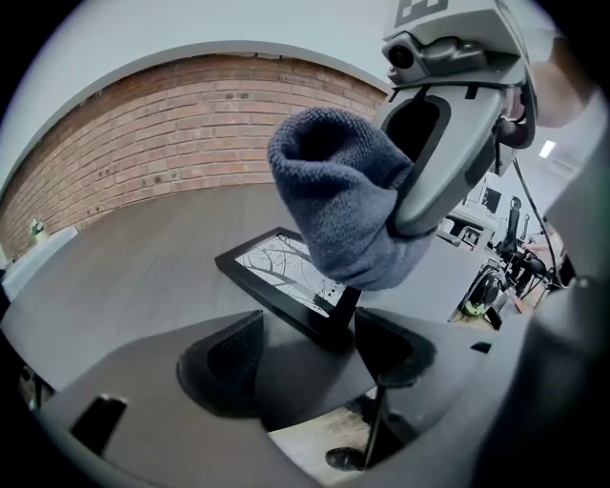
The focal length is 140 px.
What distance separates the cloth at (334,210) from the camera? A rough figure will do. 7 cm.
From this vantage point, how far off is the spot at (392,159)? A rough figure will do. 7 cm.
Quick one: depth of the spot at (352,138)? A rough figure will do. 6 cm.
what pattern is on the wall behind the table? It has rows of reddish-brown bricks with lighter mortar lines.
Work out which of the spot at (238,163) and the spot at (262,250) is closer to the camera. The spot at (262,250).
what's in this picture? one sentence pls A wrist or gripper camera view of a grey robot gripper holding a bunched blue-grey cloth above a dark table, with a black-framed picture or screen lying on it.
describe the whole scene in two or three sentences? A fisheye view shows a dark grey table with a black-framed panel lying on it, and the camera's own dark gripper jaws along the bottom. Above the table, another grey gripper holds a crumpled blue-grey knit fabric. A brick wall runs behind the table, and the right side opens onto a bright room with assorted equipment.
